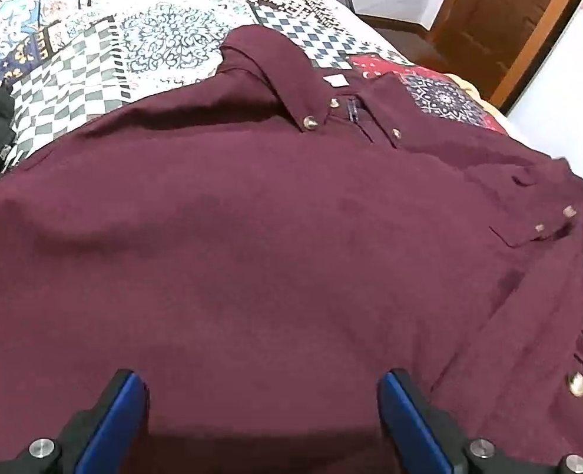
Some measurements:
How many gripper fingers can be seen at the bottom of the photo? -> There are two gripper fingers.
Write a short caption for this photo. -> Maroon garment on patterned fabric
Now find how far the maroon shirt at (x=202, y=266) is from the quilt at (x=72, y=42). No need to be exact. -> 332 mm.
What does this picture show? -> A maroon garment with metal snaps and a zipper at the collar is spread out over patchwork-style patterned fabric, with two gripper fingers in the foreground.
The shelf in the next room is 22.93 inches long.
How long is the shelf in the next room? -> The shelf in the next room is 22.93 inches long.
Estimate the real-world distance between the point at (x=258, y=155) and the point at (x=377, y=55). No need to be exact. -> 352 mm.
